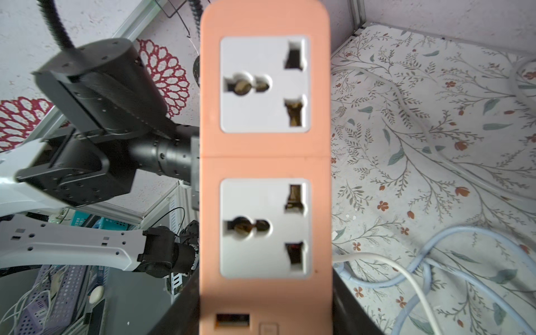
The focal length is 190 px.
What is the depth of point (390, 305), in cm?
26.8
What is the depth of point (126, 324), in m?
0.533
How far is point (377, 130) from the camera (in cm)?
39.4
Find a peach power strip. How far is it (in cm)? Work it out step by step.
Position in the image: (265, 262)
Edges: (200, 167), (330, 167)
Span in the image = 330 - 200 = 130 px
Real span ≈ 5.1 cm
Distance from the camera = focal length × real span / span in the image = 190 × 5.1 / 130 = 7.5 cm
